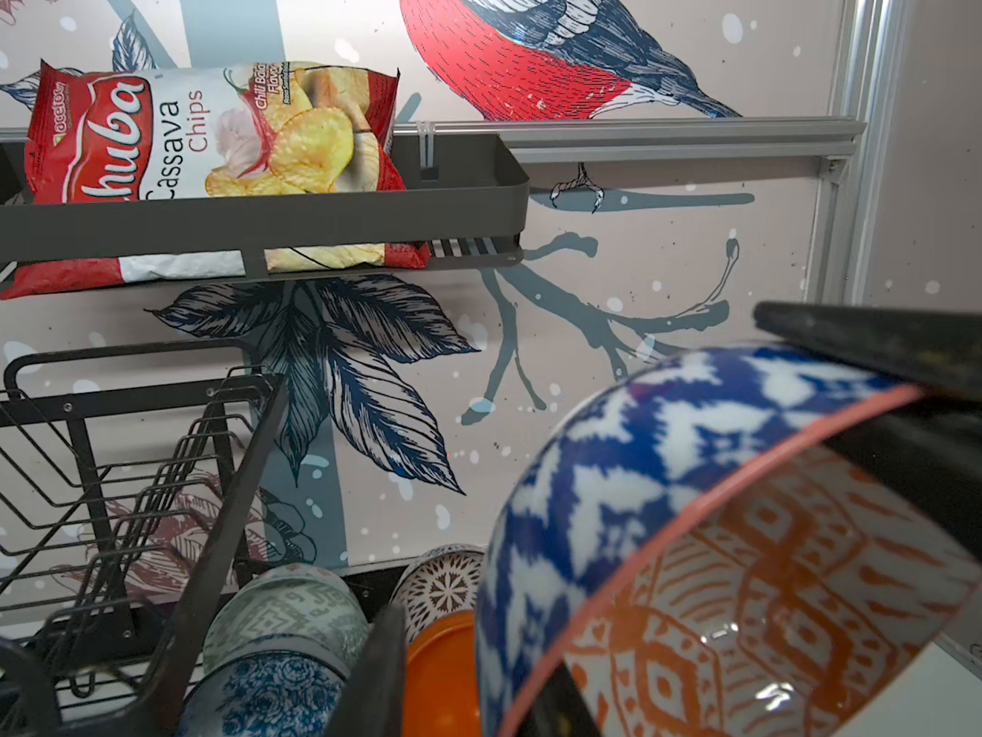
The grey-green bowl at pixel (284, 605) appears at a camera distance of 13.8 inches.
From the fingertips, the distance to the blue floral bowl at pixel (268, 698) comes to 13.2 inches.
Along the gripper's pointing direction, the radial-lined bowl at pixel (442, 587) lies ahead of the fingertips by 7.9 inches.
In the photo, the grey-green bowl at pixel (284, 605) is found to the left of the gripper.
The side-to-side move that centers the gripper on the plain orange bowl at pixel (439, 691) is 0.3 inches to the left.
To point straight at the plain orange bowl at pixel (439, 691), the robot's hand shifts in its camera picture down.
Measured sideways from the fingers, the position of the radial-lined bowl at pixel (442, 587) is 0.2 inches to the left.
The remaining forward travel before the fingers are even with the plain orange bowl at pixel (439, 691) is 5.5 inches.
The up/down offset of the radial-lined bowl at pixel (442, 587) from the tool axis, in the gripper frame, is 9.6 inches down.
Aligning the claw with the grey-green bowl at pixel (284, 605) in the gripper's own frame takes 4.6 inches to the left and 8.9 inches down.
